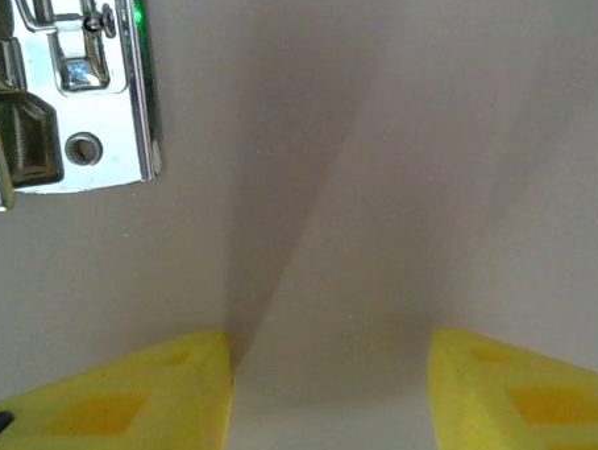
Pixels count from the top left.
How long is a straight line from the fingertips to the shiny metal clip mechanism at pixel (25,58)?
roughly 7.2 cm

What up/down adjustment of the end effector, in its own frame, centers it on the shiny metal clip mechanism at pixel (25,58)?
up 5.1 cm

